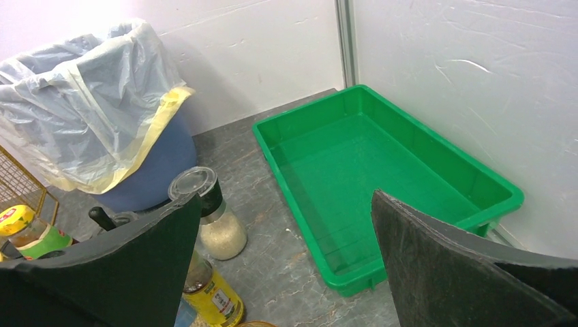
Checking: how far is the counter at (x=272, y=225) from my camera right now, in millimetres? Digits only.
453
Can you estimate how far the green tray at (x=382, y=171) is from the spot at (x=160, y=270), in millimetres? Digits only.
434
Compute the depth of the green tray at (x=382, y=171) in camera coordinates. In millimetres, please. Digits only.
487
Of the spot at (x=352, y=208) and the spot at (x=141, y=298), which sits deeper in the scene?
spot at (x=352, y=208)
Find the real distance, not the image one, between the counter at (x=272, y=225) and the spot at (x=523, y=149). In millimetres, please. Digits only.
335
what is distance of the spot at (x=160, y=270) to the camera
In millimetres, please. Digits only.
103
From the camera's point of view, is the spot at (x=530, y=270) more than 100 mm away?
No
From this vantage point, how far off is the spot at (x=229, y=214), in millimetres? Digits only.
406
